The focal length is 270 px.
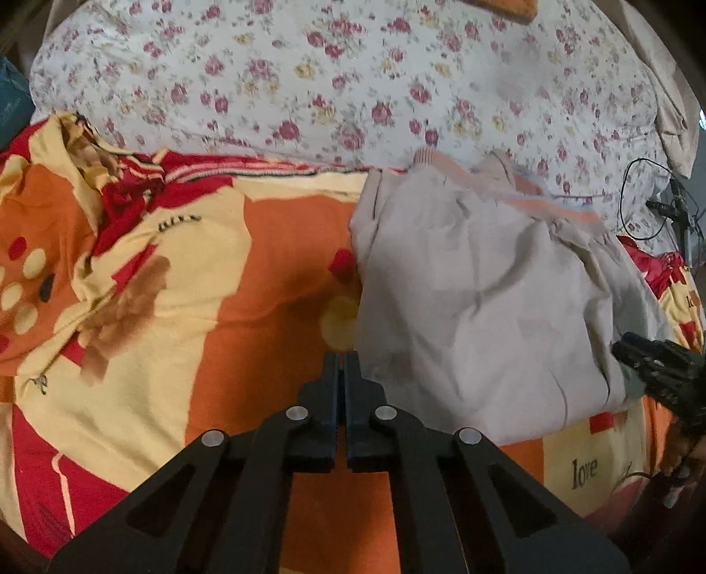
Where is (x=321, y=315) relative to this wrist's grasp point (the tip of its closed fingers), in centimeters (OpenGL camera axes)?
(-1.2, 1.8, -4.8)

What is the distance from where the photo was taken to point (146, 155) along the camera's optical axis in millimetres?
265

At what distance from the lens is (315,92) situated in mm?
254

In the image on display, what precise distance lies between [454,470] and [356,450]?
0.095 feet

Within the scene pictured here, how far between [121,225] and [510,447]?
1.279 feet

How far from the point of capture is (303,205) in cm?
25.4

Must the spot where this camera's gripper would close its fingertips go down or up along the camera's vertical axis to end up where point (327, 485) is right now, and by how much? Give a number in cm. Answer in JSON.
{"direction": "down", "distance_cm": 7.1}

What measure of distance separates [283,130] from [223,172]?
87 mm

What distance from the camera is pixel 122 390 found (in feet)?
0.401

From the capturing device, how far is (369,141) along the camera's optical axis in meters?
0.287

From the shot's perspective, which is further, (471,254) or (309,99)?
(309,99)

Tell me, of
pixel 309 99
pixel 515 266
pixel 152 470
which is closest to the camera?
pixel 152 470

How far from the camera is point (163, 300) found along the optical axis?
162mm

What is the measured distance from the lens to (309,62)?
23.8 centimetres

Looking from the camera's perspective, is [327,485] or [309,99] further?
[309,99]

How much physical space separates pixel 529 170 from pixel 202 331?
43.4 cm

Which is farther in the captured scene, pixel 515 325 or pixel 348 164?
pixel 348 164

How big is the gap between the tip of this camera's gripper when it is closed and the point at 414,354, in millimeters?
37

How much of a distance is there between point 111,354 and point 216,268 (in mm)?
105

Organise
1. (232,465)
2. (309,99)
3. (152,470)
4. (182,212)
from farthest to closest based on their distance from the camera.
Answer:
(309,99)
(182,212)
(152,470)
(232,465)

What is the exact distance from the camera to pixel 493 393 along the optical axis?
12.2 centimetres

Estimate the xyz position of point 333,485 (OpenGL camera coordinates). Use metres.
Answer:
(-0.004, -0.106, -0.120)

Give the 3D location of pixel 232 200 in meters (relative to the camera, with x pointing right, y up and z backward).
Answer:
(-0.104, 0.085, -0.239)

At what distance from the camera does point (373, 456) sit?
0.064m

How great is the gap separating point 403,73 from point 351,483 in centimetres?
39.3

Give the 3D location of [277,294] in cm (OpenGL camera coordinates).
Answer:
(-4.3, -0.3, -18.2)

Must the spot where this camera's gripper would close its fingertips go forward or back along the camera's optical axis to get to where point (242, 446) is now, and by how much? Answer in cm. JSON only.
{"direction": "back", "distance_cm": 6.4}
